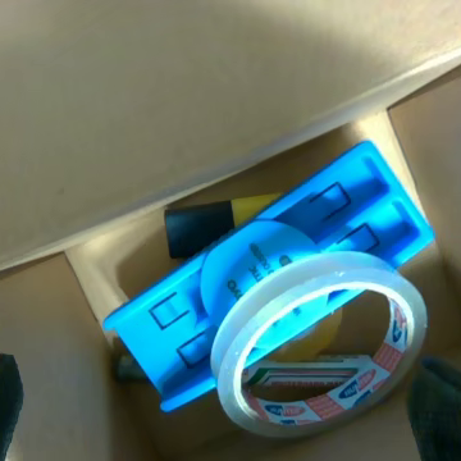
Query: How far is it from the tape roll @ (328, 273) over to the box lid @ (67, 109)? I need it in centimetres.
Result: 10
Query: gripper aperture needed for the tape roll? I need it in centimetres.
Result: 9
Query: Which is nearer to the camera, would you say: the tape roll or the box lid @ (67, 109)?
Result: box lid
